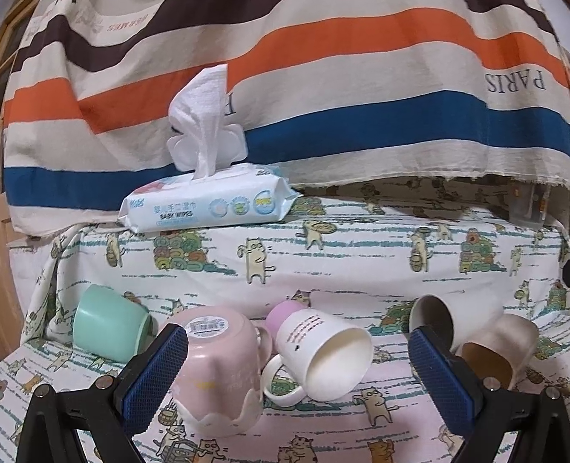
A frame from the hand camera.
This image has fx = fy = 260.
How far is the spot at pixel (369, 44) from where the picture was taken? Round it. about 11 inches
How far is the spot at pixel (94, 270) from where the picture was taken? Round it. about 12 inches
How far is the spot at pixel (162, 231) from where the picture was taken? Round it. about 11 inches
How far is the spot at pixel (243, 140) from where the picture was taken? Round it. about 13 inches
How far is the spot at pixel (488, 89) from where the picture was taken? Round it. about 11 inches
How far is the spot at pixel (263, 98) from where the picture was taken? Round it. about 13 inches
